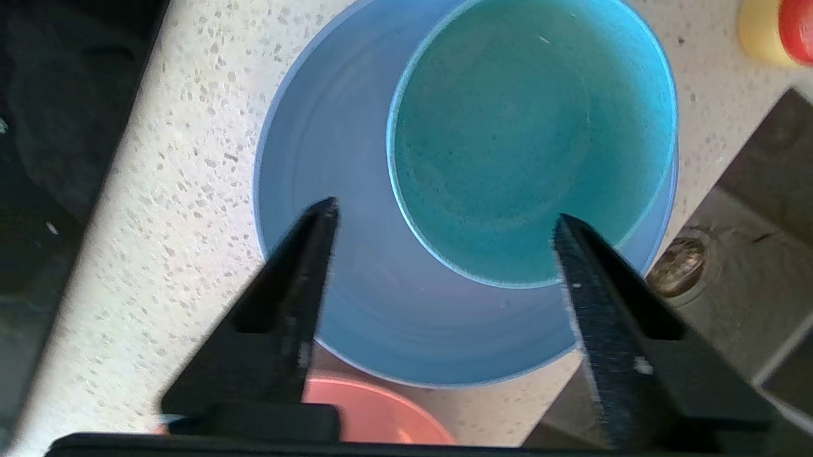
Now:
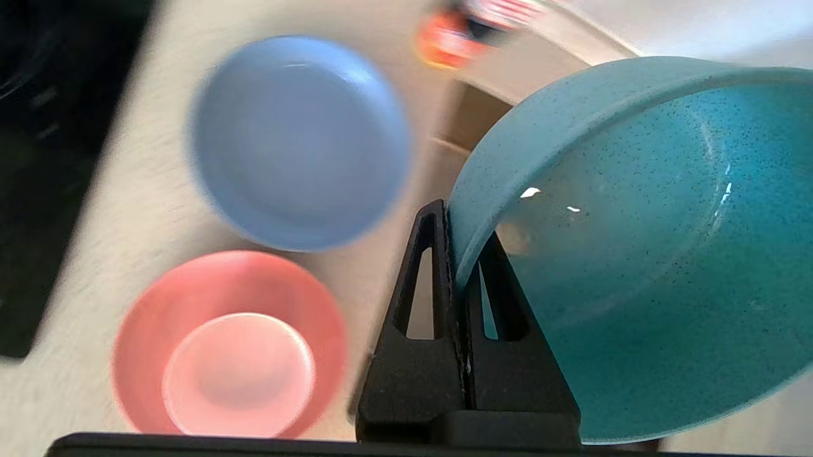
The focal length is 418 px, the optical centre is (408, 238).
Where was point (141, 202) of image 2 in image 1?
[174, 244]
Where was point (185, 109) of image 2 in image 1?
[268, 68]
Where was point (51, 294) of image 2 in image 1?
[26, 376]
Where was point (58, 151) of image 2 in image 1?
[16, 136]
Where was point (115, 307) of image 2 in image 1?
[130, 401]
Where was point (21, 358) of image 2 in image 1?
out of view
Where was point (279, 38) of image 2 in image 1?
out of view
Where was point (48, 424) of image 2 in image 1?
out of view
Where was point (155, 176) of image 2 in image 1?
[201, 199]
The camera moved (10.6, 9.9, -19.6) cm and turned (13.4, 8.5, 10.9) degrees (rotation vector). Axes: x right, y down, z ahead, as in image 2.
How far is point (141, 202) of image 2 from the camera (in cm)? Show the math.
In image 1: (174, 244)
Lens distortion: small
With the camera's turn undone = (174, 244) rotated by (-13.4, -8.5, -10.9) degrees = (87, 408)
Shift in y = 408 − 202 = 206 px
Pixels from centre = 408 − 238 = 170 px
Depth = (focal length × move down − pixels from centre × move ahead) / shift = (418 × 9.9 − 170 × (-19.6)) / 206 = (4138.2 − (-3332)) / 206 = 7470.2 / 206 = 36.3 cm
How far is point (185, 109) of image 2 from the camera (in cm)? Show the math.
In image 1: (268, 68)
Lens distortion: small
With the camera's turn undone = (268, 68) rotated by (-13.4, -8.5, -10.9) degrees = (184, 201)
Shift in y = 201 − 109 = 92 px
Pixels from centre = 201 − 238 = -37 px
Depth = (focal length × move down − pixels from centre × move ahead) / shift = (418 × 9.9 − (-37) × (-19.6)) / 92 = (4138.2 − 725.2) / 92 = 3413 / 92 = 37.1 cm
